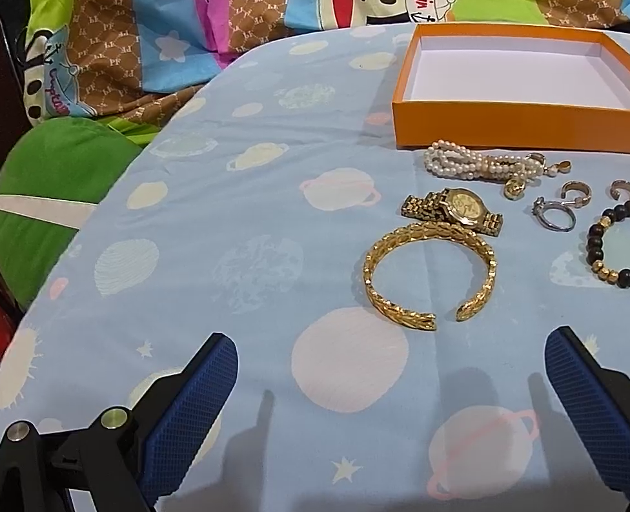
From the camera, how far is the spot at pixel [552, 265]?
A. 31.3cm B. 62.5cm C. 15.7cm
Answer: C.
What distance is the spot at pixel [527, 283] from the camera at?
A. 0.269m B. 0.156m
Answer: B.
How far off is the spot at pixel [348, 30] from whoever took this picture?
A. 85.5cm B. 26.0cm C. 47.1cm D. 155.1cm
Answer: C.
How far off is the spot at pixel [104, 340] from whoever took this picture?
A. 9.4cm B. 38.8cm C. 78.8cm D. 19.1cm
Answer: D.
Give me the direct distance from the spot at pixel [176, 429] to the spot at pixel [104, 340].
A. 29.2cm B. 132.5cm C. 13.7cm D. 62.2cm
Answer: C.
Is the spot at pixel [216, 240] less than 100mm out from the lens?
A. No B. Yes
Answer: A.
